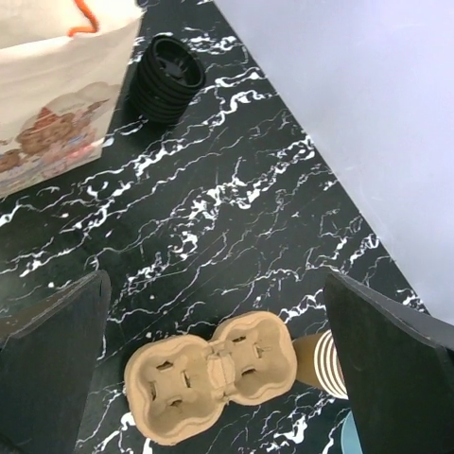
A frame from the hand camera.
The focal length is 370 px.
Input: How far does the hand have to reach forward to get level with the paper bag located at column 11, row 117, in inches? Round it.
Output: 7 inches
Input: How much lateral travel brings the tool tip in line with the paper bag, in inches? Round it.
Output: Left: 7 inches
